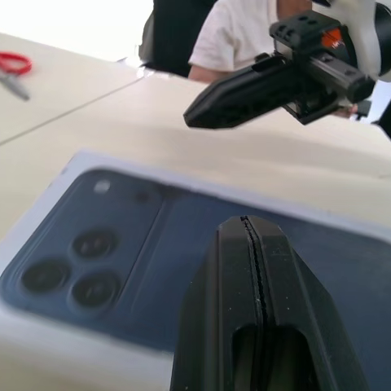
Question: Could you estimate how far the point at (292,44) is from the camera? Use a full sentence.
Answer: The photo places the point at (292,44) at a depth of 186 millimetres.

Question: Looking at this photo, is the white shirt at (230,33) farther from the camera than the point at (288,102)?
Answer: yes

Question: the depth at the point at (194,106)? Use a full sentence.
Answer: The point at (194,106) lies at roughly 201 millimetres from the camera.

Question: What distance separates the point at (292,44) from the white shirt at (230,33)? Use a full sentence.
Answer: The real-world distance between the point at (292,44) and the white shirt at (230,33) is approximately 743 millimetres.

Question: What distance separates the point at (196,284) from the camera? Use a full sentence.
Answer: In this image, the depth of the point at (196,284) is roughly 70 millimetres.

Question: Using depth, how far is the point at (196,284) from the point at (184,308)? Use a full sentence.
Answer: Between the point at (196,284) and the point at (184,308), the distance is 6 millimetres.

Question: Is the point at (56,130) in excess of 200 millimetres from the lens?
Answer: yes

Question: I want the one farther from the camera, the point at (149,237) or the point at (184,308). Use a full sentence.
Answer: Comparing how far the point at (149,237) and the point at (184,308) are from the camera, the farther is the point at (149,237).

